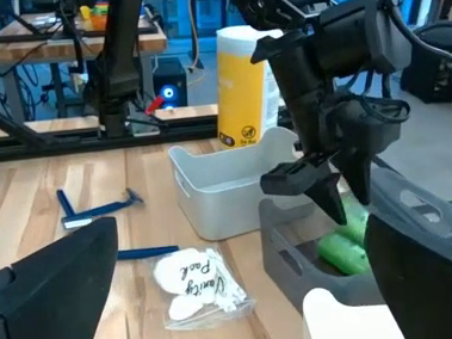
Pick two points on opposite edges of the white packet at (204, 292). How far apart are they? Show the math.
True size ≈ 8.7 cm
Edges: (194, 249), (212, 326)
Size in pixels = sqrt((212 - 194)^2 + (326 - 249)^2) = 79 px
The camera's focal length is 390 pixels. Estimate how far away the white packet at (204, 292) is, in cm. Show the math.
Depth = focal length * true size / size in pixels = 390 * 8.7 / 79 = 42.9 cm
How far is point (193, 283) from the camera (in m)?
0.407
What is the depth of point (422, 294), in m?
0.084
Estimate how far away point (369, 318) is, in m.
0.325
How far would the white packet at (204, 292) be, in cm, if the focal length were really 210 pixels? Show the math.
Depth = focal length * true size / size in pixels = 210 * 8.7 / 79 = 23.1 cm
